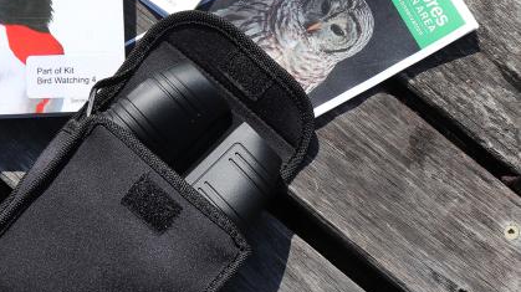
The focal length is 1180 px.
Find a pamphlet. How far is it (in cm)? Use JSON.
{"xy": [350, 6], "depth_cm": 70.7}
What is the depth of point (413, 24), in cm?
70.4
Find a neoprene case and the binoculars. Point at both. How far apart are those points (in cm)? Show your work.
Neoprene case: pixel (127, 216), depth ≈ 66.3 cm
Binoculars: pixel (202, 139), depth ≈ 68.8 cm
Offset in the image plane ≈ 5.9 cm
Depth offset = 68.8 − 66.3 = 2.5 cm
Distance = √(offset in the image plane² + depth offset²) = √(5.9² + 2.5²) = 6.4 cm
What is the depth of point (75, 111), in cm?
69.8
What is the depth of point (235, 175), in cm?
67.2
